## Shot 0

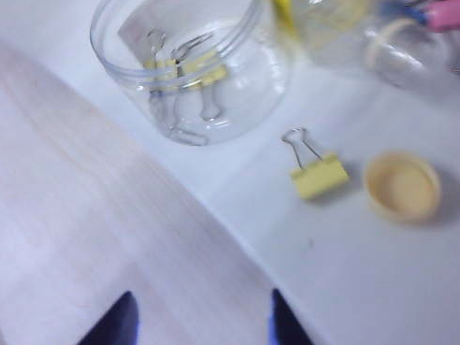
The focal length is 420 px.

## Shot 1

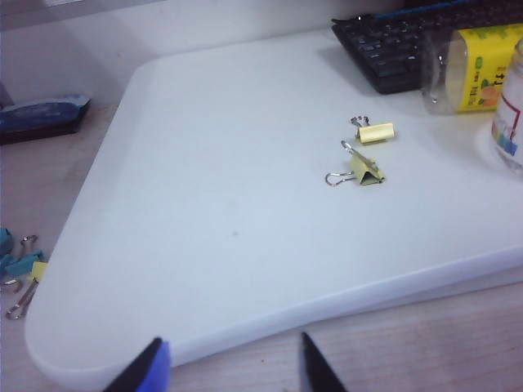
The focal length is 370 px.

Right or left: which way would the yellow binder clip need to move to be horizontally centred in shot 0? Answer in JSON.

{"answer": "left"}

